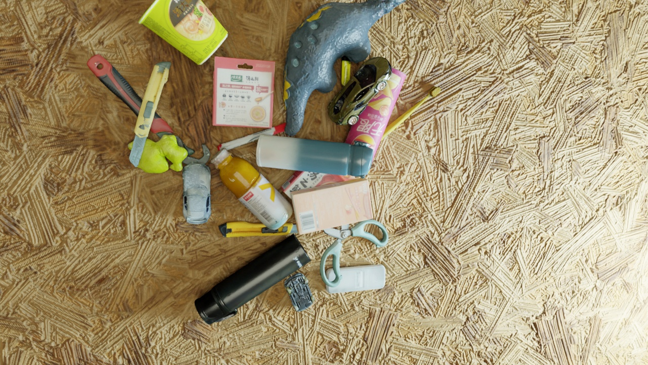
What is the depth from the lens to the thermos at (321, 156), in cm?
89.1
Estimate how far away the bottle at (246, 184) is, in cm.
91.4
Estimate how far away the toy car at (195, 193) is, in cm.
90.4
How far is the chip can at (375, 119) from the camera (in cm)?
94.1
